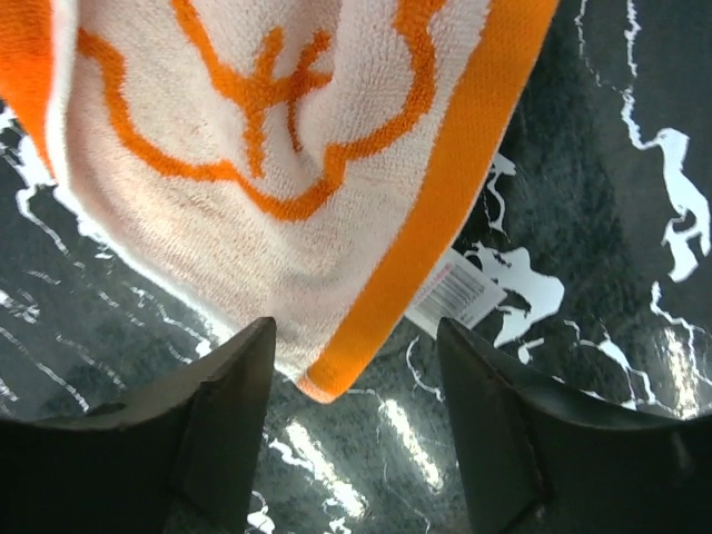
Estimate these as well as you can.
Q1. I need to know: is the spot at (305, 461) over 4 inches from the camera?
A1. yes

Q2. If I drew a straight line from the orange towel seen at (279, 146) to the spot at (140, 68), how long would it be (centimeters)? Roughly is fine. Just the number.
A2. 4

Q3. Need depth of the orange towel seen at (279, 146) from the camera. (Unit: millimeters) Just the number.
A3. 116

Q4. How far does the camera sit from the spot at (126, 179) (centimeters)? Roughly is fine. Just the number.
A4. 13

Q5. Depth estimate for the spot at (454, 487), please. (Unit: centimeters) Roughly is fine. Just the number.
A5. 21

